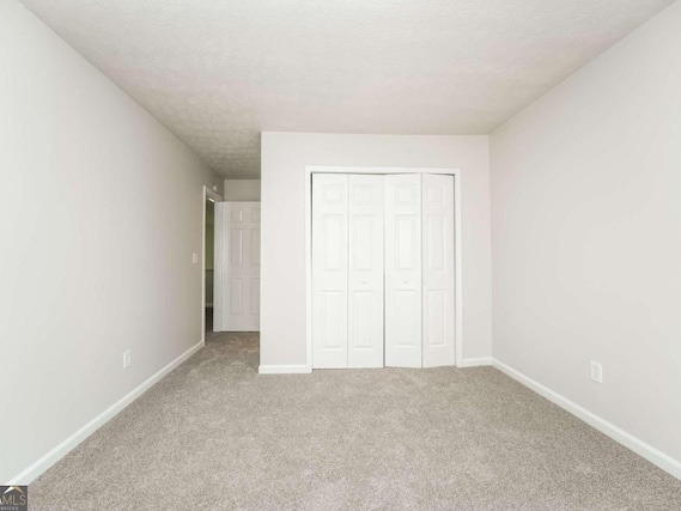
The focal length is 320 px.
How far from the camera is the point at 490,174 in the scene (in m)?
3.40

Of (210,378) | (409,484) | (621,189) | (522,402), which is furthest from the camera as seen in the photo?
(210,378)

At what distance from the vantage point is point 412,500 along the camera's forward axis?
148 centimetres

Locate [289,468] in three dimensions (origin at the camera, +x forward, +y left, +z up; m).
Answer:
(1.70, 0.28, -1.13)

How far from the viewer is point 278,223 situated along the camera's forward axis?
10.5 feet

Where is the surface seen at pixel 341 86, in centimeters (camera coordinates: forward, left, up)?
(238, -1, 125)

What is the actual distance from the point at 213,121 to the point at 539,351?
3.49 metres

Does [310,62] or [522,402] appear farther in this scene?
[522,402]

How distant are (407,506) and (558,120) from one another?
274cm

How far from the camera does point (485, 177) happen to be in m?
3.40

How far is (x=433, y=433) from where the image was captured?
2.06 m

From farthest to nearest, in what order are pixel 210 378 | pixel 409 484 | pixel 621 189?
pixel 210 378
pixel 621 189
pixel 409 484

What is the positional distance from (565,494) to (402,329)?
6.24 ft

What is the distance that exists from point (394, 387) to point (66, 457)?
89.1 inches

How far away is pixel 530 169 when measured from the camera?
9.15 ft

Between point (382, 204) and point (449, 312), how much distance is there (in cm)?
133

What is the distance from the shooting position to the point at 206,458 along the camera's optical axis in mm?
1768

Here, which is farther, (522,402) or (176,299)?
(176,299)

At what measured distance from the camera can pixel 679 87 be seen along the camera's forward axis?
1.67m

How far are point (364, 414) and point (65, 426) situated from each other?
1.83 m

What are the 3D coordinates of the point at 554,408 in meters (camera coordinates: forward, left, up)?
(2.40, -1.57, -1.12)

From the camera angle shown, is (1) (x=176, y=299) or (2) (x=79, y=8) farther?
(1) (x=176, y=299)

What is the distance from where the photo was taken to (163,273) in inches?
121
